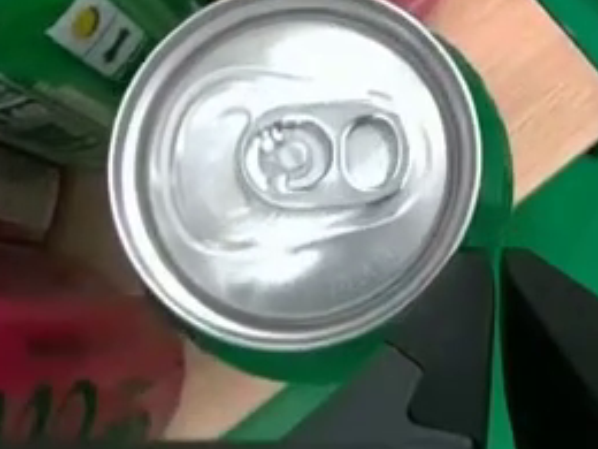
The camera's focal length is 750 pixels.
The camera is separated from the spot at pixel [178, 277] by 11.5 centimetres.
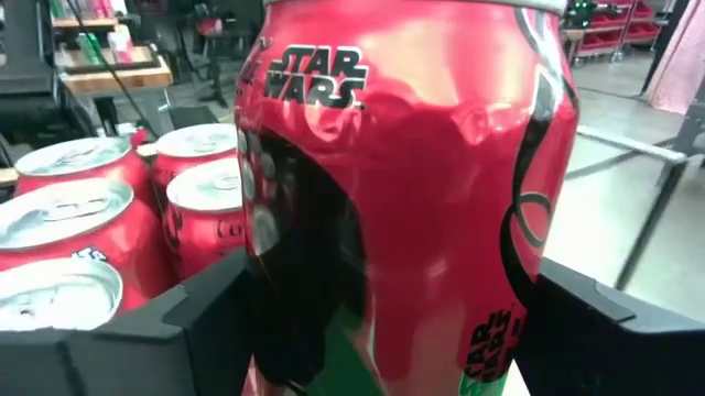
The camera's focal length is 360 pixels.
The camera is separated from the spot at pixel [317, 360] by 7.0 centimetres.
